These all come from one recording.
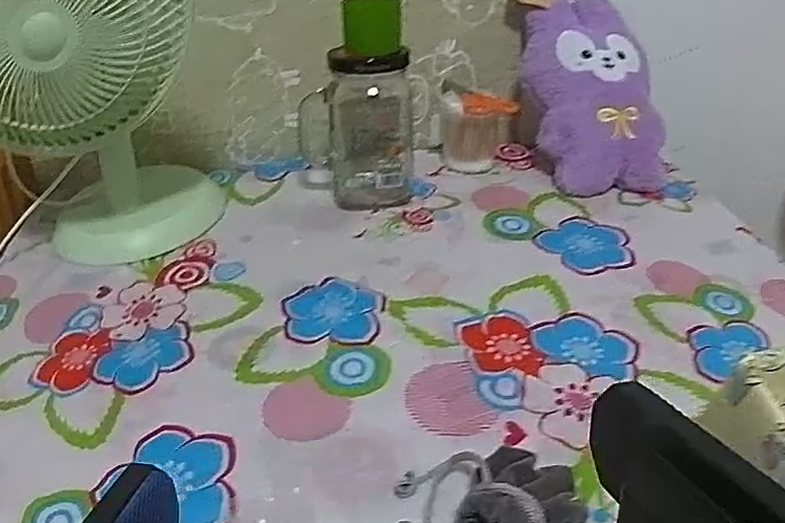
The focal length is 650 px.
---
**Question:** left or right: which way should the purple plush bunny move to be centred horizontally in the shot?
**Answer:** left

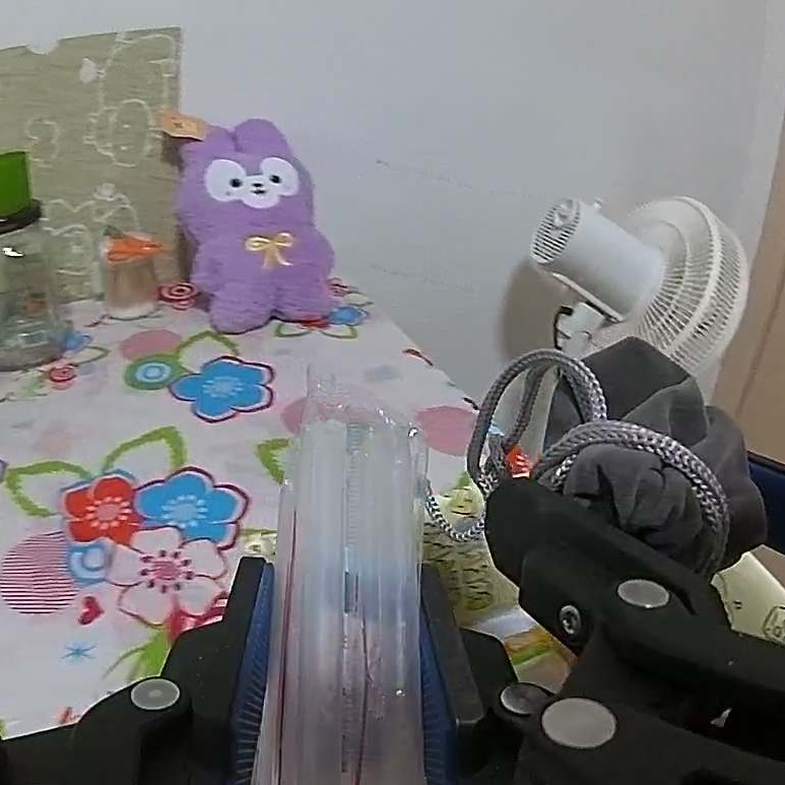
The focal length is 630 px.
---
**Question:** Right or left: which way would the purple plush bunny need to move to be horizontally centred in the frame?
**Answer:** right

